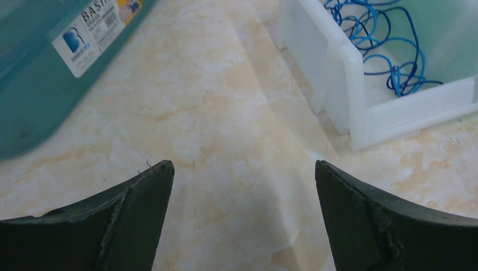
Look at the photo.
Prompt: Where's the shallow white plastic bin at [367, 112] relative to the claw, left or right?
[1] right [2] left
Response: 1

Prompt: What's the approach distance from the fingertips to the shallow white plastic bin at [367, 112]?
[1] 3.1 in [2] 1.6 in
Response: 2

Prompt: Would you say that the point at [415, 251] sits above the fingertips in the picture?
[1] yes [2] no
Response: 2

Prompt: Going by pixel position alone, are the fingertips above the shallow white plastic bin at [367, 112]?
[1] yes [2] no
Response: 2

